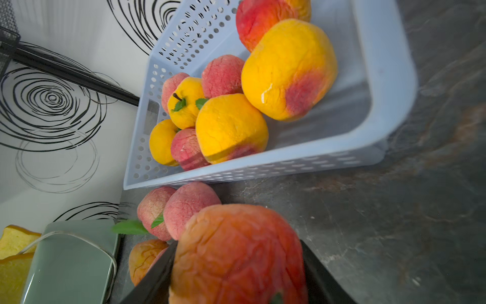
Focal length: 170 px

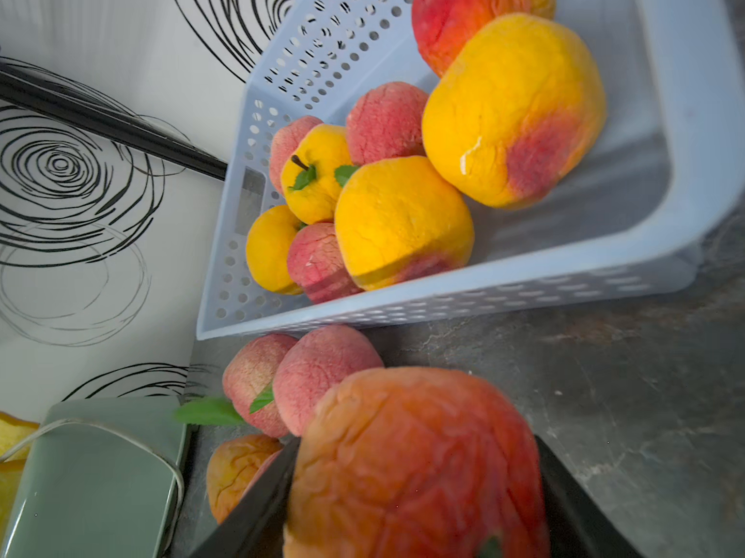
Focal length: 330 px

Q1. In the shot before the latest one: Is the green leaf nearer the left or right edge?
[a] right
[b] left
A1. b

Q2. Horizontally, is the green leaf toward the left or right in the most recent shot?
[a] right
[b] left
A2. b

